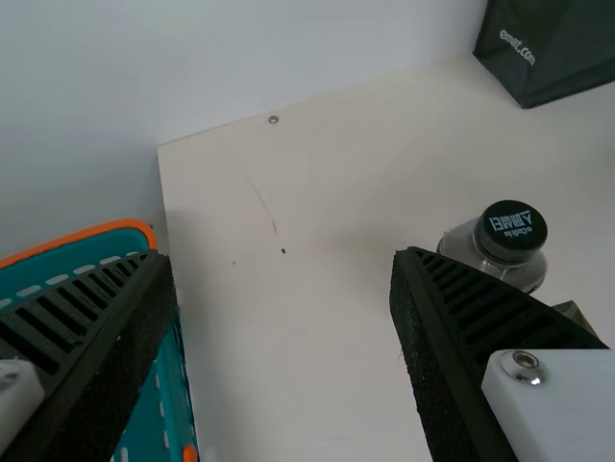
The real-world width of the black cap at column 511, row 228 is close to 4.1 cm.
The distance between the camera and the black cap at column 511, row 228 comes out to 22.9 cm.
